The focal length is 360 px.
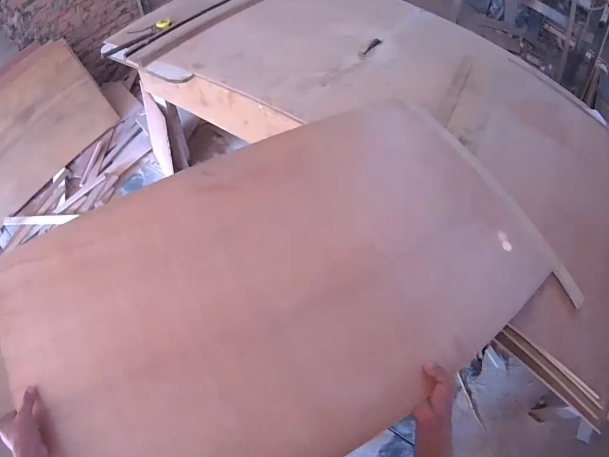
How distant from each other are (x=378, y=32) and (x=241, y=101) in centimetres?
71.5

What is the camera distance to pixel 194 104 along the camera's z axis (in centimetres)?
132.0

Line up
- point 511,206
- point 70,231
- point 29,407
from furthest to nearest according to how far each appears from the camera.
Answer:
point 511,206, point 70,231, point 29,407

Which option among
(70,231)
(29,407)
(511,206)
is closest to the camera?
(29,407)

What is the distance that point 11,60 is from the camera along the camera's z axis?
4.845 ft

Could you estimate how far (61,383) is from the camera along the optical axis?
18.18 inches

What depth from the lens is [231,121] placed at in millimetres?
1268

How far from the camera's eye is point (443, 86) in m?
1.189

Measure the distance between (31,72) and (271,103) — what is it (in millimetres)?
1683

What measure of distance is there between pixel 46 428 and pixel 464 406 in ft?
5.083

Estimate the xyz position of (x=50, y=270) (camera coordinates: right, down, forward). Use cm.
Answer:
(-46.2, 7.4, 54.2)

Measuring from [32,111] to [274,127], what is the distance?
1.640 metres

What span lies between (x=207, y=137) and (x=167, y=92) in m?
0.675

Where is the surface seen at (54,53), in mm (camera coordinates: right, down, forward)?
(-1462, -1135, 1651)

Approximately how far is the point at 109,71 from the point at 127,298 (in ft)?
7.620

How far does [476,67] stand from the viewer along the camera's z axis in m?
1.317

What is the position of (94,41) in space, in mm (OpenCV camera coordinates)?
(-1383, -1353, 1975)

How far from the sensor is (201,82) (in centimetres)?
118.7

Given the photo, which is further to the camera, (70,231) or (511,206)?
(511,206)

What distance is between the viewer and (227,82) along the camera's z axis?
3.680ft

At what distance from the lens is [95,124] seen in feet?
6.275

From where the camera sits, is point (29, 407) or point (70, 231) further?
point (70, 231)
